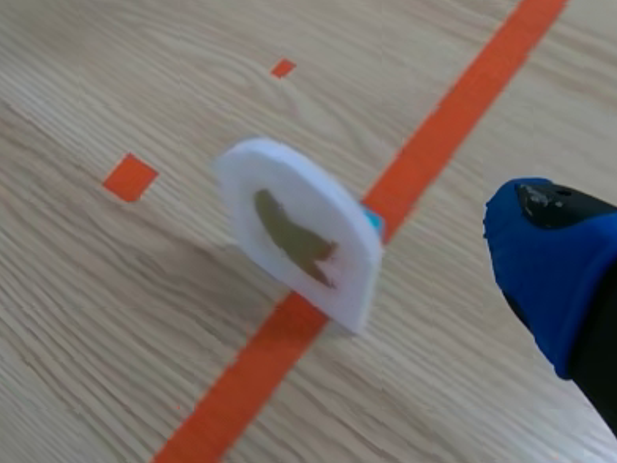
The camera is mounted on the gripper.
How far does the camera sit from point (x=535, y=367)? I'd estimate 0.228 m.
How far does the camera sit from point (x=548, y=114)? I'd estimate 0.275 m.
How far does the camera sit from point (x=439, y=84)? I'd estimate 0.286 m.
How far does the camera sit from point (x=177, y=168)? I'd estimate 0.277 m.
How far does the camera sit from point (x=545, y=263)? I'd estimate 0.096 m.
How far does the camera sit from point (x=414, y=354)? I'd estimate 0.233 m.
